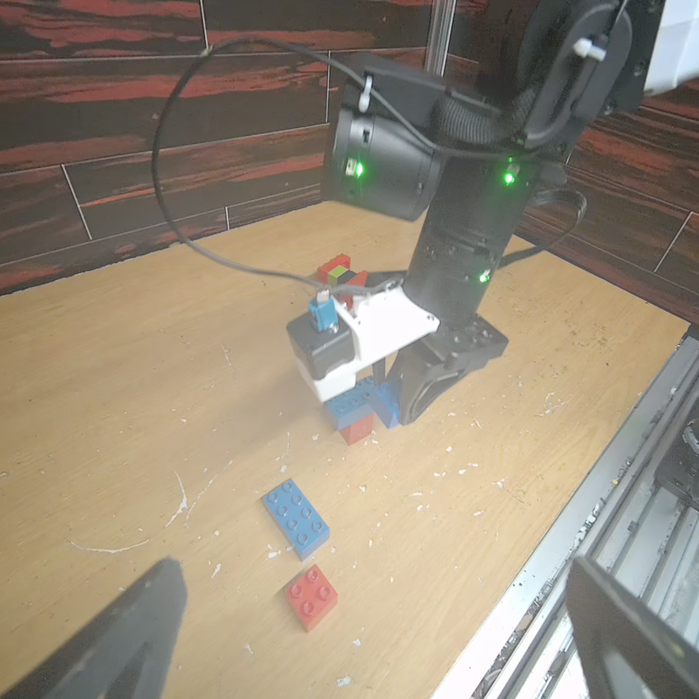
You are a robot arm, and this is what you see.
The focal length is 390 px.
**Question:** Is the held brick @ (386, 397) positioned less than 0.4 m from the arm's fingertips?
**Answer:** Yes

